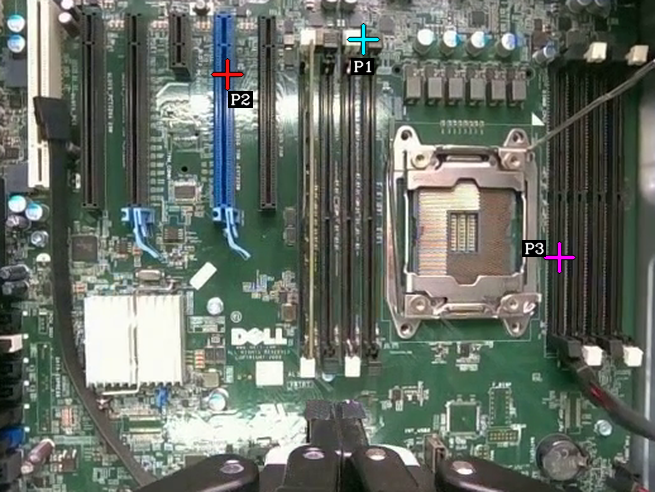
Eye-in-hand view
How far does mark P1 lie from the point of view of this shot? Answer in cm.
24.5cm.

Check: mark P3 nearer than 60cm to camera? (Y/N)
Y.

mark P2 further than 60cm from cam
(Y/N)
N.

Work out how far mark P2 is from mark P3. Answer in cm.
18.4cm.

